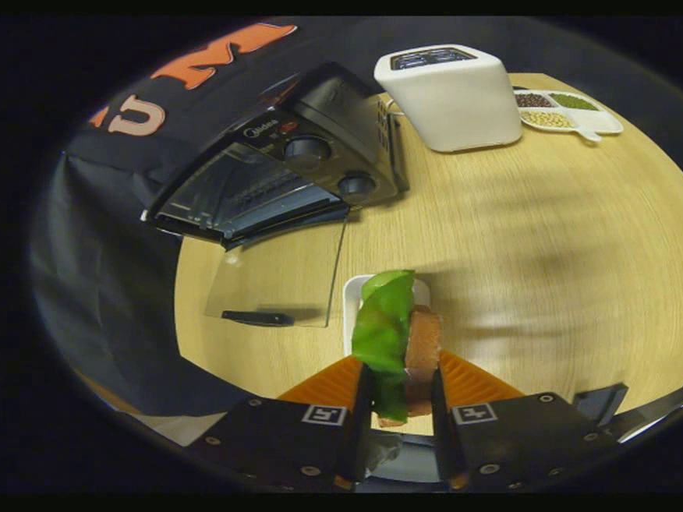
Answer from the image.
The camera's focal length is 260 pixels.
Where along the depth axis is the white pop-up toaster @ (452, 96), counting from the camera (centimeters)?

17.3 cm

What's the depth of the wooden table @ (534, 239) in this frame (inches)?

7.4 in

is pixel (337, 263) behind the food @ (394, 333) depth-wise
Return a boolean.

true

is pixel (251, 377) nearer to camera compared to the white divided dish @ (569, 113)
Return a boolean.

false

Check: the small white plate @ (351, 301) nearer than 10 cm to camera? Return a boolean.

false

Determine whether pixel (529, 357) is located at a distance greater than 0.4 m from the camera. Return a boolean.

false

